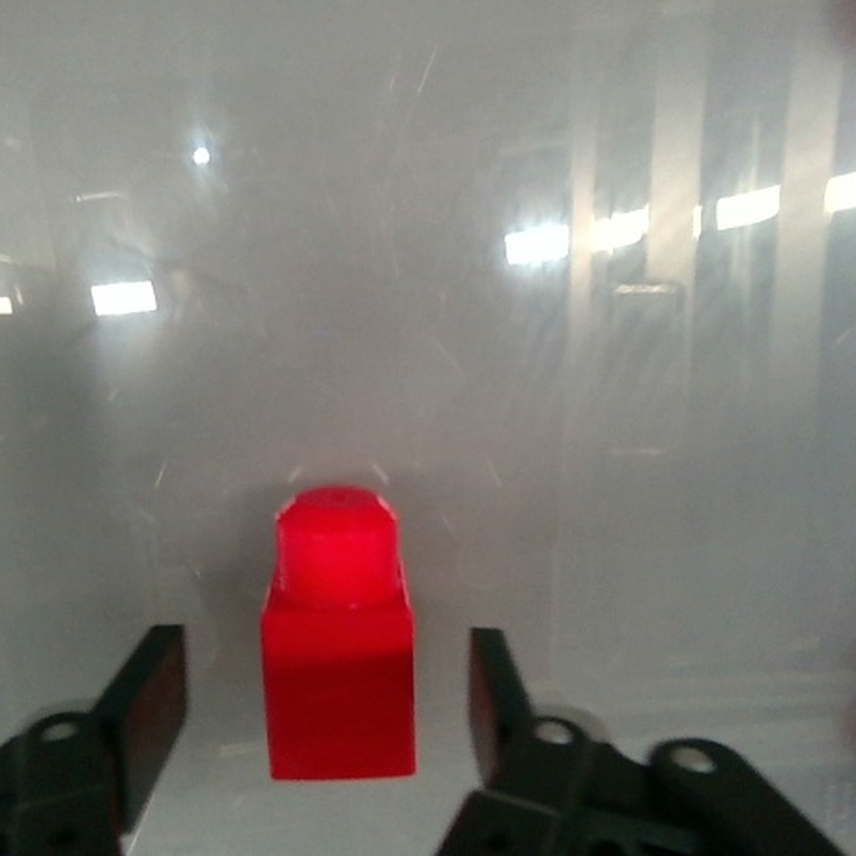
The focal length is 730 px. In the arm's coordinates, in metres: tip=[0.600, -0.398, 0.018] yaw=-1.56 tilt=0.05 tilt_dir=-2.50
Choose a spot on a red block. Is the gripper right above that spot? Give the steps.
Red block: pixel (335, 642)
Where the gripper would land: (324, 689)
Error right in the picture ≈ 0.003 m
Error up in the picture ≈ 0.019 m
Picture right, in the arm's axes = (cos(yaw), sin(yaw)) = (cos(-1.56), sin(-1.56)) = (0.011, -1.000)
Picture up, in the arm's axes = (-sin(yaw), cos(yaw)) = (1.000, 0.011)
Move = error right * picture right + error up * picture up = 0.003 * (0.011, -1.000) + 0.019 * (1.000, 0.011) = (0.019, -0.003) m
Goal = tip + move = (0.600, -0.398) + (0.019, -0.003) = (0.619, -0.401) m
Distance to move = sqrt(0.019^2 + (-0.003)^2) = 0.019 m
Lined up (within 0.02 m)? 0.019 < 0.02, so yes
